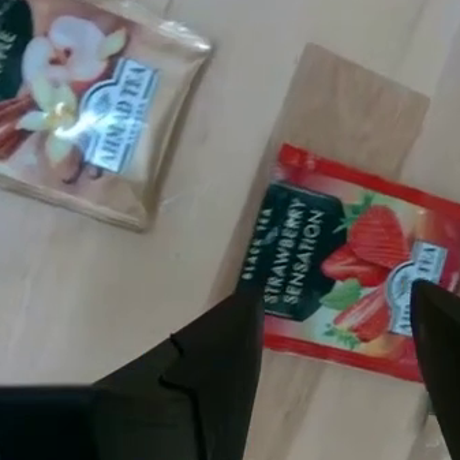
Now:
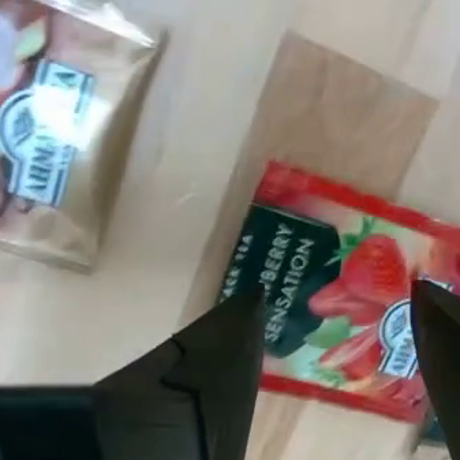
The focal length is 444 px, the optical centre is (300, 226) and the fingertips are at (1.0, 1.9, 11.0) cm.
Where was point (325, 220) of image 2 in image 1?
[331, 193]
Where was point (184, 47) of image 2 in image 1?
[229, 52]
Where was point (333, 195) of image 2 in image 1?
[338, 173]
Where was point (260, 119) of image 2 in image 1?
[286, 112]
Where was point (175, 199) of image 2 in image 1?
[217, 174]
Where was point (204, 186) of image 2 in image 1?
[240, 165]
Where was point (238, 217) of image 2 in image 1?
[262, 192]
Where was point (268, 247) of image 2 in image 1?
[285, 218]
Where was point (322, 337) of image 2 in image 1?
[336, 299]
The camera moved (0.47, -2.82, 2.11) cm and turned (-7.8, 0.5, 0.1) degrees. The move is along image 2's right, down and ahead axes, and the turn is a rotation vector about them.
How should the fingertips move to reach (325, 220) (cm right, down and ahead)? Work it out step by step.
Match in image 1: (331, 193)
Lens distortion: small
With the camera's turn undone = (331, 193) rotated by (7.8, -0.5, -0.1) degrees = (328, 131)
Shift in y = 131 - 220 = -89 px
Pixels from centre = 131 - 226 = -95 px
Depth = (focal length * move down - pixels from centre * move ahead) / shift = (444 * (-2.82) - (-95) * 2.11) / (-89) = (-1252.08 - (-200.45)) / (-89) = -1051.63 / (-89) = 11.8 cm
Right of the camera = (x - centre x) * depth / focal length = (325 - 300) * 11.8 / 444 = 0.7 cm
Down from the camera = (y - centre y) * depth / focal length = (220 - 226) * 11.8 / 444 = -0.2 cm
Offset = (right, down, depth) - fingertips = (0.7, -0.2, 11.8) - (1.0, 1.9, 11.0) = (-0.3, -2.1, 0.8) cm
Between the fingers? maybe
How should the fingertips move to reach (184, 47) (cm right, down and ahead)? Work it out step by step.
Match in image 1: (229, 52)
Lens distortion: small
With the camera's turn undone = (229, 52) rotated by (7.8, -0.5, -0.1) degrees = (220, -22)
Shift in y = -22 - 47 = -69 px
Pixels from centre = -22 - 226 = -248 px
Depth = (focal length * move down - pixels from centre * move ahead) / shift = (444 * (-2.82) - (-248) * 2.11) / (-69) = (-1252.08 - (-523.28)) / (-69) = -728.8 / (-69) = 10.6 cm
Right of the camera = (x - centre x) * depth / focal length = (184 - 300) * 10.6 / 444 = -2.8 cm
Down from the camera = (y - centre y) * depth / focal length = (47 - 226) * 10.6 / 444 = -4.3 cm
Offset = (right, down, depth) - fingertips = (-2.8, -4.3, 10.6) - (1.0, 1.9, 11.0) = (-3.8, -6.2, -0.4) cm
Between the fingers? no
